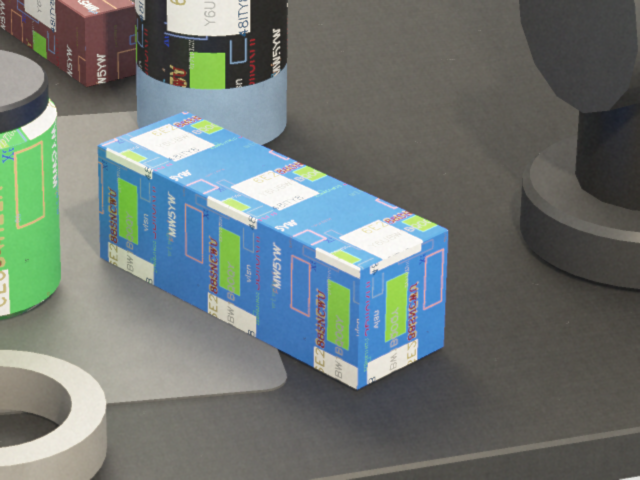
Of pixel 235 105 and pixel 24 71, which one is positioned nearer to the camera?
pixel 24 71

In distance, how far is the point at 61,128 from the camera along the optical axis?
166.2cm

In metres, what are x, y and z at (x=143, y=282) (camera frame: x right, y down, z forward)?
(-0.093, 0.022, 1.494)

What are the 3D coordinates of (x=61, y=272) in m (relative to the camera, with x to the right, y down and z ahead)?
(-0.137, 0.017, 1.502)

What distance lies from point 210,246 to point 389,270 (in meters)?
0.11

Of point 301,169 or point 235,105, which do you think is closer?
point 301,169

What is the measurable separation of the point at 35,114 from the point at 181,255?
11.0cm

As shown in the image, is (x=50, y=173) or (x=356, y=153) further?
(x=356, y=153)

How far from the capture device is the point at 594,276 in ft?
4.91

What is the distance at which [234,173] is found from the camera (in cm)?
145.7

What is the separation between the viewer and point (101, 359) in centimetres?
142.0

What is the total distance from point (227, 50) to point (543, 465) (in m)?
0.36

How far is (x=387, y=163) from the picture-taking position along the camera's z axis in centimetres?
163.0

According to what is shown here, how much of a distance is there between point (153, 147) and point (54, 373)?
172 mm

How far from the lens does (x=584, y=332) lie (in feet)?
4.78

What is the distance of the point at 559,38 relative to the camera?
1479 mm

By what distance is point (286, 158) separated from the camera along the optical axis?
1.47 meters

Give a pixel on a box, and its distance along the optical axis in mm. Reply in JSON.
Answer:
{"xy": [273, 247], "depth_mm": 1408}
